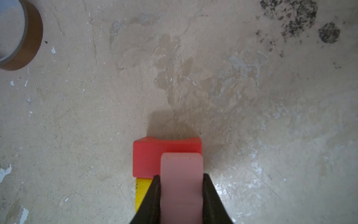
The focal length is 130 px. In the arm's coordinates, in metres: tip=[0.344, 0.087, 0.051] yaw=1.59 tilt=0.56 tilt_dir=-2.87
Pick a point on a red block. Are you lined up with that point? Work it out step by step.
Red block: pixel (147, 157)
Where the gripper would land: (177, 183)
Error right in the picture ≈ -0.027 m
Error up in the picture ≈ 0.016 m
Picture right, in the arm's axes = (cos(yaw), sin(yaw)) = (cos(1.59), sin(1.59)) = (-0.019, 1.000)
Picture up, in the arm's axes = (-sin(yaw), cos(yaw)) = (-1.000, -0.019)
Move = error right × picture right + error up × picture up = -0.027 × (-0.019, 1.000) + 0.016 × (-1.000, -0.019) = (-0.015, -0.027) m
New position = tip + move = (0.344, 0.087) + (-0.015, -0.027) = (0.329, 0.060) m
Length of the move = √((-0.015)² + (-0.027)²) = 0.031 m
Lined up (within 0.02 m)? 0.031 ≥ 0.02, so no
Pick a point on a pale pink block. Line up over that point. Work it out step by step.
Pale pink block: pixel (180, 184)
Where the gripper would land: (177, 183)
Error right in the picture ≈ 0.005 m
Error up in the picture ≈ 0.006 m
Picture right, in the arm's axes = (cos(yaw), sin(yaw)) = (cos(1.59), sin(1.59)) = (-0.019, 1.000)
Picture up, in the arm's axes = (-sin(yaw), cos(yaw)) = (-1.000, -0.019)
Move = error right × picture right + error up × picture up = 0.005 × (-0.019, 1.000) + 0.006 × (-1.000, -0.019) = (-0.006, 0.005) m
New position = tip + move = (0.344, 0.087) + (-0.006, 0.005) = (0.338, 0.092) m
Length of the move = √((-0.006)² + 0.005²) = 0.008 m
Lined up to begin with (within 0.02 m)? 0.008 < 0.02, so yes
